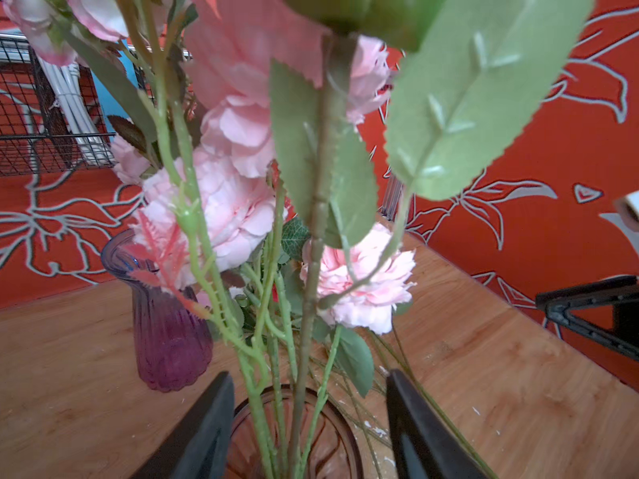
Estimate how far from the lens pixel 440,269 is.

~72.4 centimeters

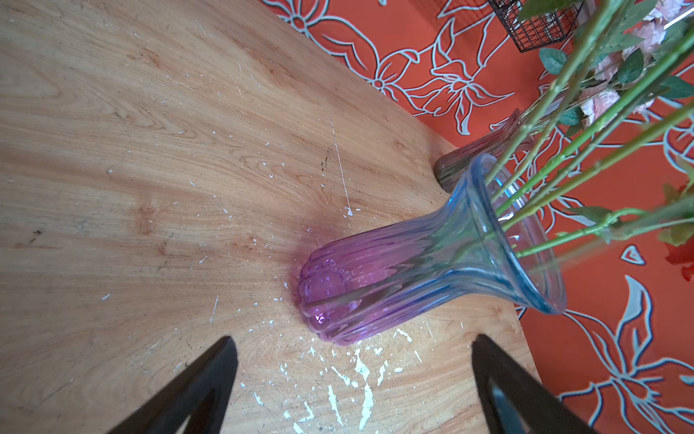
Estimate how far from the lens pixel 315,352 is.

~26.4 centimeters

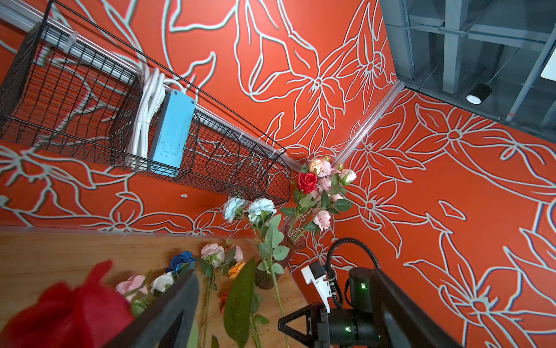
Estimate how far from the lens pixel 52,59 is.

~32.2 centimeters

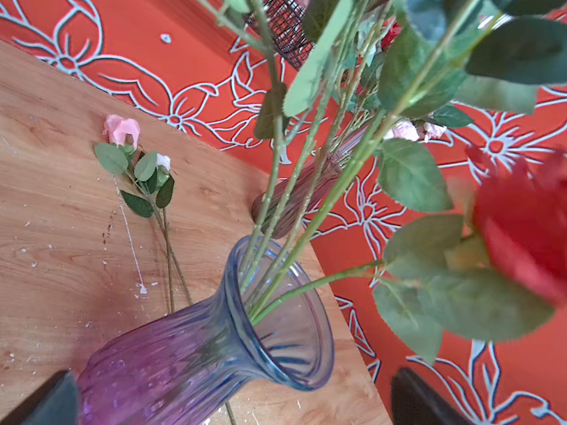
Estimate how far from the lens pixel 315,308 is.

~26.2 centimeters

